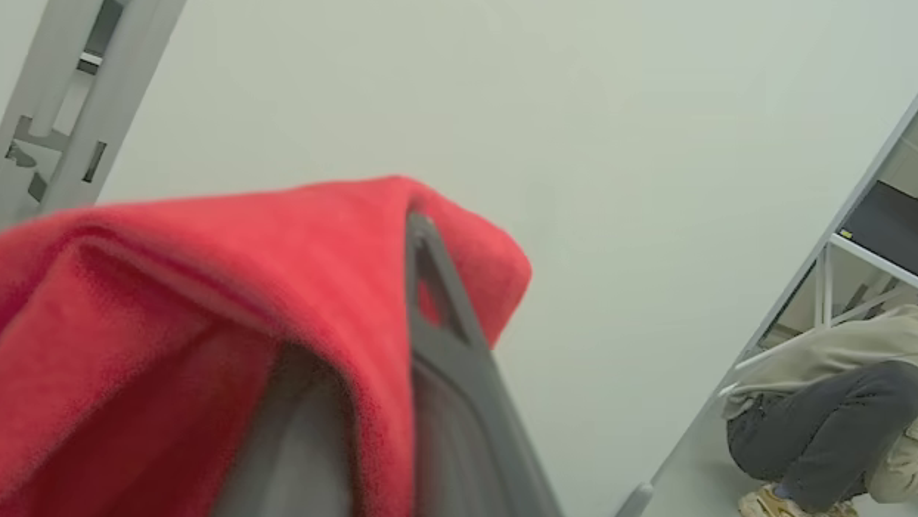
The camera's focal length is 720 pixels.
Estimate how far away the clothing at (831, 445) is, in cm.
163.6
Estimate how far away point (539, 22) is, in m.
0.68
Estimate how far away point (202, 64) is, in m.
0.58
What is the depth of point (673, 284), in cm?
95.8
